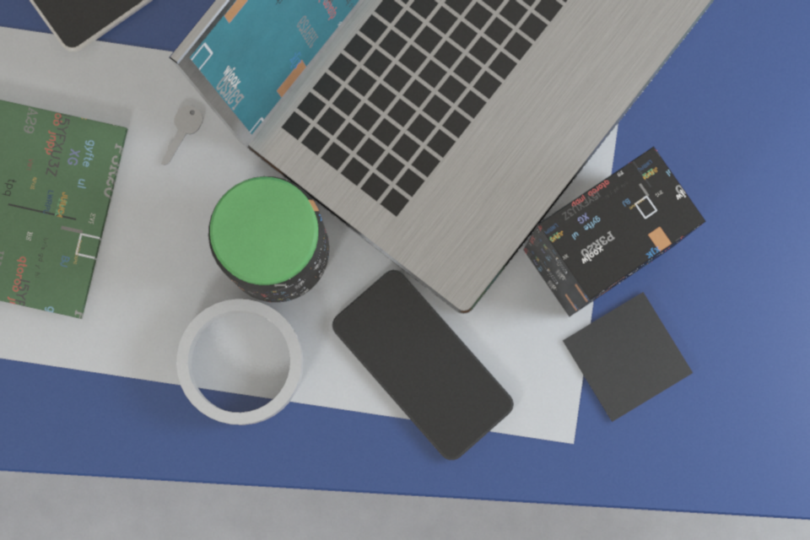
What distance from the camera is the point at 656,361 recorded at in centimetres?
136.3

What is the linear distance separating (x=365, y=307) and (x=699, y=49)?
324 mm

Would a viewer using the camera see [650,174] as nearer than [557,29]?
Yes

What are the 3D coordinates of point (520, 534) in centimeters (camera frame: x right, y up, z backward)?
(12.8, -29.5, -201.9)

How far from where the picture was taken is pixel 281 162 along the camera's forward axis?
1.37 metres

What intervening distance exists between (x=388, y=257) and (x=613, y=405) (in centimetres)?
20.2

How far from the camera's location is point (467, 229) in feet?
4.48

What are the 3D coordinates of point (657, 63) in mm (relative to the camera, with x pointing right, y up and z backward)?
(192, 157, -1377)

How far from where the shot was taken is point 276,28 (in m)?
1.28

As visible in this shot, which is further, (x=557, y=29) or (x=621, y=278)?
(x=557, y=29)

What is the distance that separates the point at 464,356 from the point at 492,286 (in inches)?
2.29

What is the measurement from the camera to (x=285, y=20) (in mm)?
1283

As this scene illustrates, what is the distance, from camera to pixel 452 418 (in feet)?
4.44

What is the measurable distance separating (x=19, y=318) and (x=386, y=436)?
29.1cm

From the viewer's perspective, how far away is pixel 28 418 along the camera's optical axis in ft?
4.47

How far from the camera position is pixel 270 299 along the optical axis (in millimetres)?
1343

